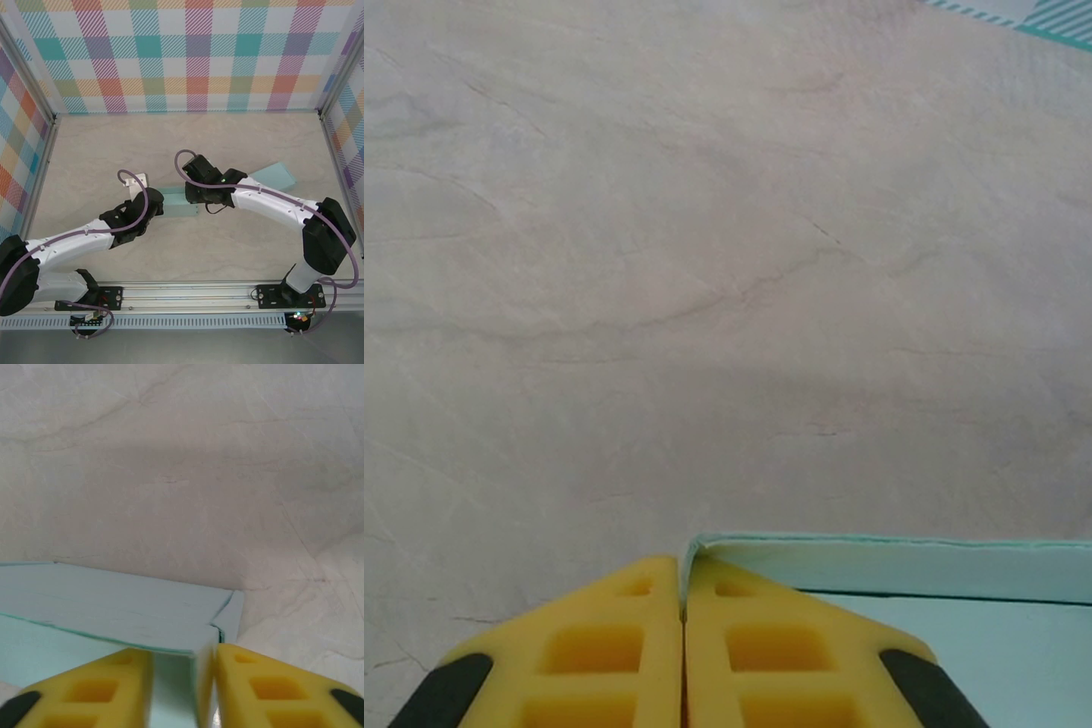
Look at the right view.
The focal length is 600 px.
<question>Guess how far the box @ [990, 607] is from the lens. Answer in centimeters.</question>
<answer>12.1 cm</answer>
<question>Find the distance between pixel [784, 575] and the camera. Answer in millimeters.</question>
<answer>100 mm</answer>
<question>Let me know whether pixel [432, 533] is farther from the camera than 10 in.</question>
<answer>no</answer>
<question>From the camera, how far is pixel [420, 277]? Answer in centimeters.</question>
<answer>23.4 cm</answer>
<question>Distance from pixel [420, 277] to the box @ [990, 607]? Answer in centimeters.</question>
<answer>22.6 cm</answer>
